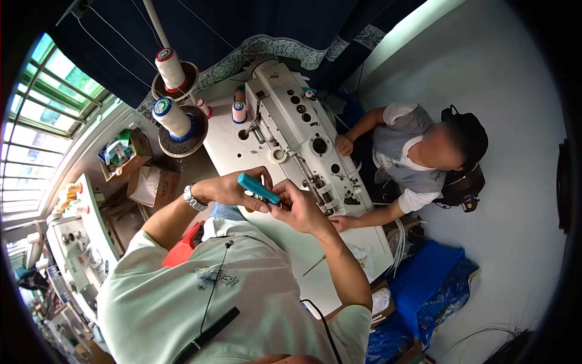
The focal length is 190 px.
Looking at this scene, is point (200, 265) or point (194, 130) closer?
point (200, 265)

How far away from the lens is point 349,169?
0.802m

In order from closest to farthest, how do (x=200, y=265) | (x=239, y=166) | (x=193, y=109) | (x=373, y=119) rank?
(x=200, y=265), (x=193, y=109), (x=239, y=166), (x=373, y=119)

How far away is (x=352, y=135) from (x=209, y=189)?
674 mm

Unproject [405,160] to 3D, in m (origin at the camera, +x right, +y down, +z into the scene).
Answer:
(0.495, -0.111, 0.665)

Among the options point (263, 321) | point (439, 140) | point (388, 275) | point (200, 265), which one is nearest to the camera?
point (263, 321)

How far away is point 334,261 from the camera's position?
0.379 m

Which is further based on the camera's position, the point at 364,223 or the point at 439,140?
the point at 364,223

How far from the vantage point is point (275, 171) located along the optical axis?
0.726 metres

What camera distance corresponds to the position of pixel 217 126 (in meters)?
0.674

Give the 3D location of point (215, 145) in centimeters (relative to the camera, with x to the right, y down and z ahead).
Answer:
(-28.2, -16.1, 68.2)

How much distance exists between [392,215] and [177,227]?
33.38 inches

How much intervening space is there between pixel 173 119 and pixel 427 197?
861 millimetres

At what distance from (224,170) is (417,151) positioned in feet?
2.496

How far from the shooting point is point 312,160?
56.1 centimetres

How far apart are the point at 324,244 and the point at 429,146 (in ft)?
1.610

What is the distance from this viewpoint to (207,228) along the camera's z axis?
551mm

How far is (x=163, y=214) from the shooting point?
0.327m

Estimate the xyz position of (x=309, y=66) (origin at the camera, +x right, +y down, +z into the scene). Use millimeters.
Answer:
(109, -580, 762)

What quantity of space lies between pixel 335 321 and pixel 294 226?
0.783 feet

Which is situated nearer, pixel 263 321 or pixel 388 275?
pixel 263 321

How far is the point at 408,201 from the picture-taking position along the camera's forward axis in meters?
0.691

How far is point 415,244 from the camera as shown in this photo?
1.246 meters
